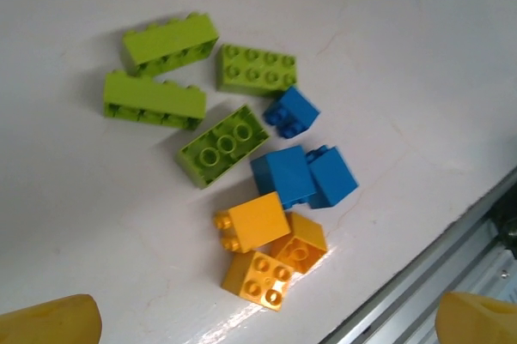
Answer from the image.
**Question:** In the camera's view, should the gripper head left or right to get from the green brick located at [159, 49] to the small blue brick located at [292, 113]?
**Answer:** Right.

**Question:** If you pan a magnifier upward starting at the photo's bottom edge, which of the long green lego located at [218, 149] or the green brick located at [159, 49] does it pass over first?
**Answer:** The long green lego.

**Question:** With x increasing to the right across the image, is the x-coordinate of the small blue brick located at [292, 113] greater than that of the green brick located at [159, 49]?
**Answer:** Yes.

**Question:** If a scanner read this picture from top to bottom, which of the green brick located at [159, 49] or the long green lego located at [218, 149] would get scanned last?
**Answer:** The long green lego.

